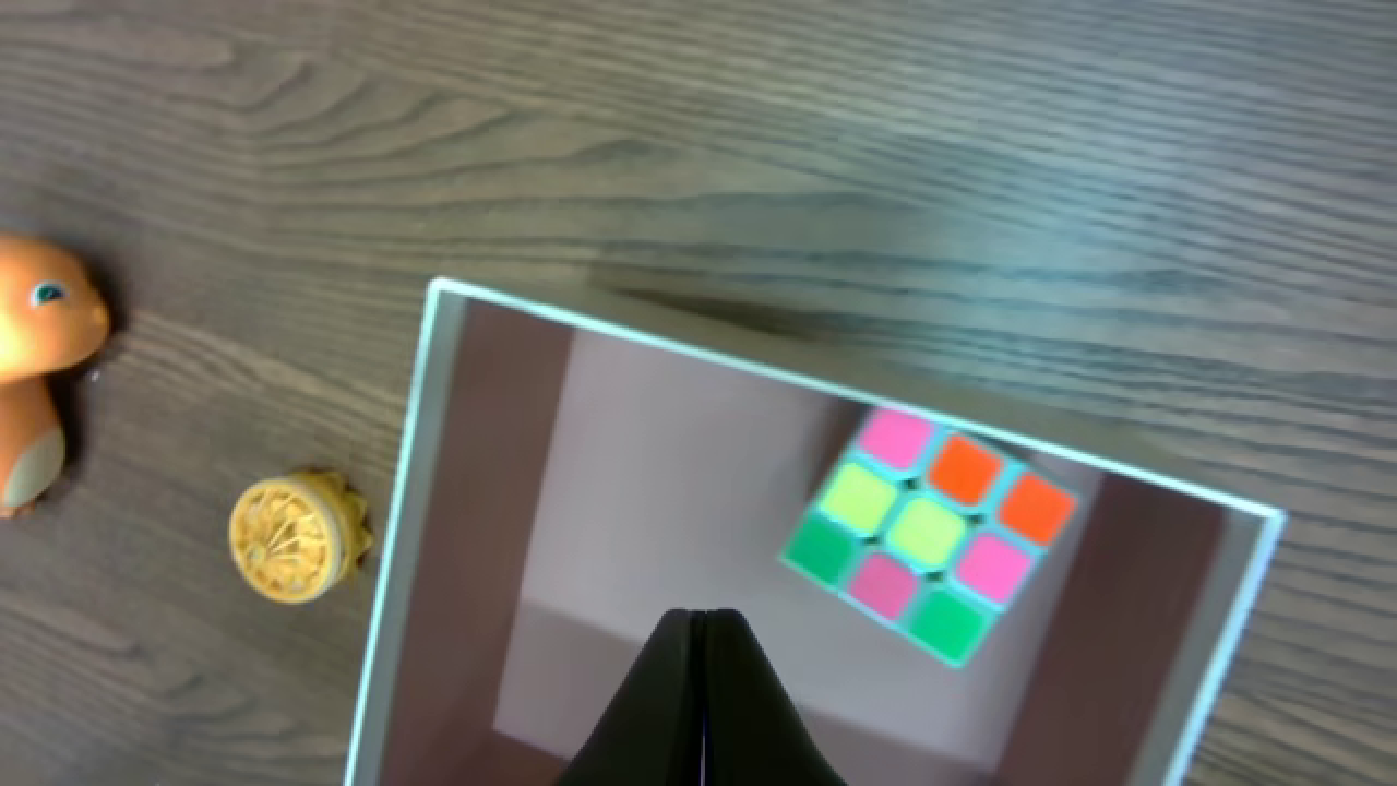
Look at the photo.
<question>Measure the width of the yellow disc seen at (297, 536) from the image.
(A) 10.9 centimetres
(B) 5.2 centimetres</question>
<answer>(B)</answer>
<question>distance from camera to the duck seen at (55, 317)?
(A) 14.7 centimetres
(B) 57.3 centimetres
(C) 29.0 centimetres</question>
<answer>(C)</answer>
